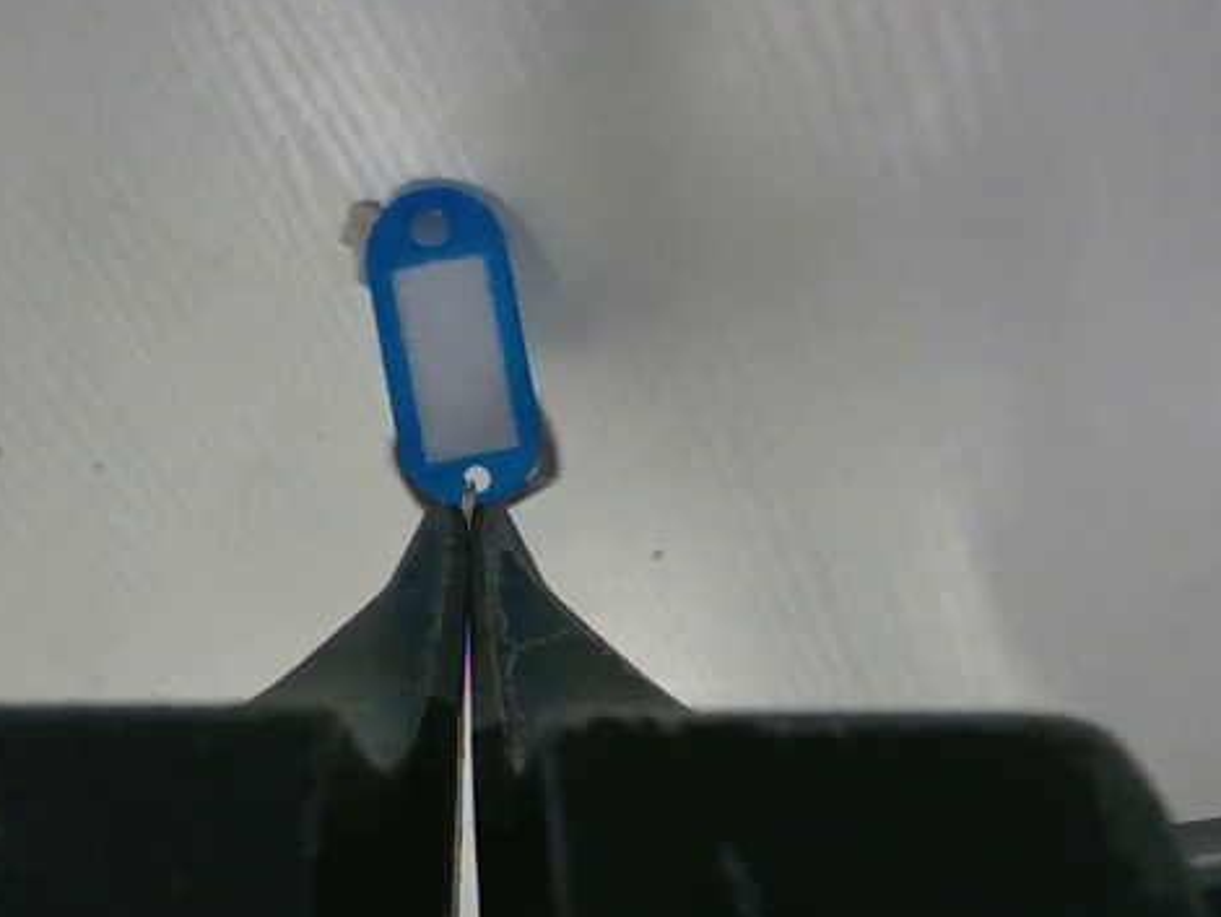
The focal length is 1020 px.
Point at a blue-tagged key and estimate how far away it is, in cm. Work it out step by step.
Position in the image: (440, 268)
Endpoints: (383, 357), (521, 332)
Size in the image = sqrt((521 - 383)**2 + (357 - 332)**2) = 140 px
Physical size ~ 2.2 cm
Depth = focal length * physical size / size in the image = 1020 * 2.2 / 140 = 16.0 cm
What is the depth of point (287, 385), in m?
0.179
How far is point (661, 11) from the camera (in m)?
0.139
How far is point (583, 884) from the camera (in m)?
0.031
